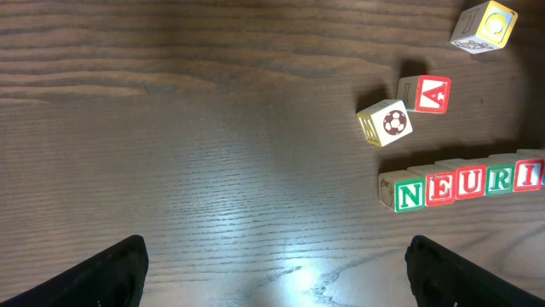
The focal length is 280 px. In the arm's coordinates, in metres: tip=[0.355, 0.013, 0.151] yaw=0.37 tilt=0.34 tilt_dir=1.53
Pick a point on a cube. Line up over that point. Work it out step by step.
Cube: pixel (485, 25)
Going straight down, the gripper lands at: (248, 165)
Gap right in the picture: about 0.193 m
Gap up in the picture: about 0.122 m
Picture right, in the arm's axes = (cos(yaw), sin(yaw)) = (cos(0.37), sin(0.37)) = (0.932, 0.362)
Picture up, in the arm's axes = (-sin(yaw), cos(yaw)) = (-0.362, 0.932)
Move = gap right * picture right + gap up * picture up = 0.193 * (0.932, 0.362) + 0.122 * (-0.362, 0.932) = (0.136, 0.184) m
Target = tip + move = (0.355, 0.013) + (0.136, 0.184) = (0.491, 0.197) m
Distance to move = sqrt(0.136^2 + 0.184^2) = 0.229 m
Lined up already (within 0.02 m)? 0.229 >= 0.02, so no
